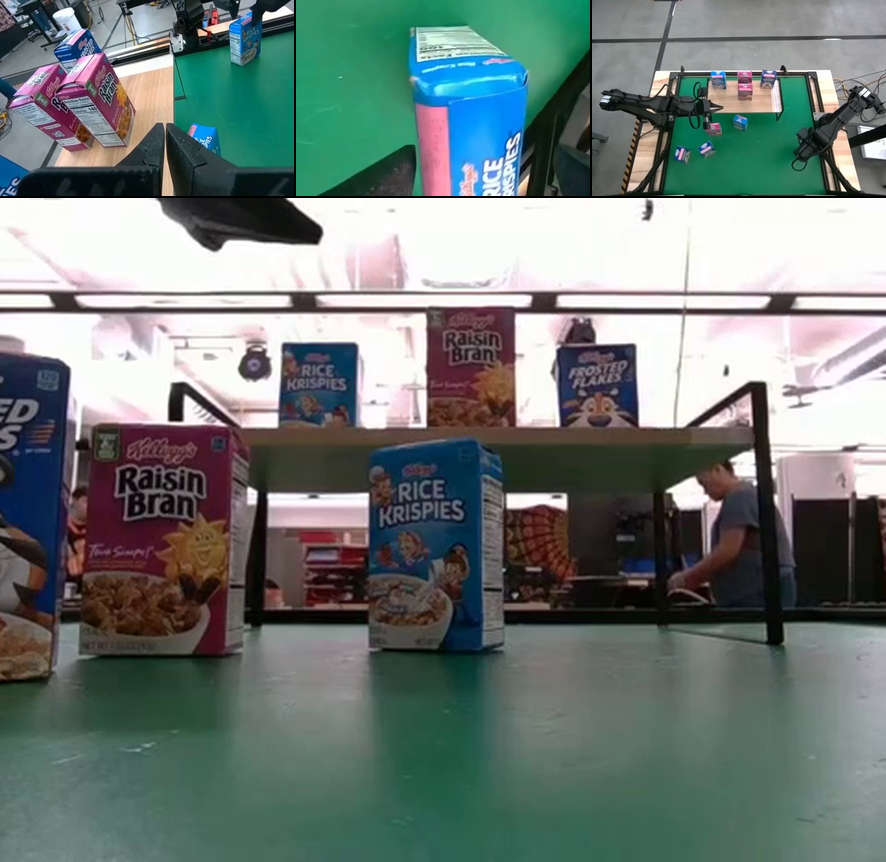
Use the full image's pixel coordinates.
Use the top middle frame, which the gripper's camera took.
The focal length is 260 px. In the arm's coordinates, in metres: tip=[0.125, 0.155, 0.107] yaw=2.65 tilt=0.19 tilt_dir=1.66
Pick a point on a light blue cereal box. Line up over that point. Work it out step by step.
Light blue cereal box: pixel (468, 139)
Spot straight below the gripper: (491, 158)
Error right in the picture ≈ -0.010 m
Error up in the picture ≈ 0.014 m
Picture right, in the arm's axes = (cos(yaw), sin(yaw)) = (cos(2.65), sin(2.65)) = (-0.882, 0.472)
Picture up, in the arm's axes = (-sin(yaw), cos(yaw)) = (-0.472, -0.882)
Move = error right × picture right + error up × picture up = -0.010 × (-0.882, 0.472) + 0.014 × (-0.472, -0.882) = (0.002, -0.017) m
Target = tip + move = (0.125, 0.155) + (0.002, -0.017) = (0.127, 0.138) m
Length of the move = √(0.002² + (-0.017)²) = 0.017 m
Lined up already (within 0.02 m)? 0.017 < 0.02, so yes
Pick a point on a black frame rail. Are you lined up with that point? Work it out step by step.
Black frame rail: pixel (589, 91)
Spot straight below the gripper: (491, 158)
Error right in the picture ≈ 0.103 m
Error up in the picture ≈ -0.020 m, after correcting for the viewing angle (in raw pixels, the point is above the landing spot)
Picture right, in the arm's axes = (cos(yaw), sin(yaw)) = (cos(2.65), sin(2.65)) = (-0.882, 0.472)
Picture up, in the arm's axes = (-sin(yaw), cos(yaw)) = (-0.472, -0.882)
Move = error right × picture right + error up × picture up = 0.103 × (-0.882, 0.472) + (-0.020) × (-0.472, -0.882) = (-0.081, 0.066) m
Target = tip + move = (0.125, 0.155) + (-0.081, 0.066) = (0.044, 0.221) m
Length of the move = √((-0.081)² + 0.066²) = 0.104 m
Lined up (within 0.02 m)? 0.104 ≥ 0.02, so no
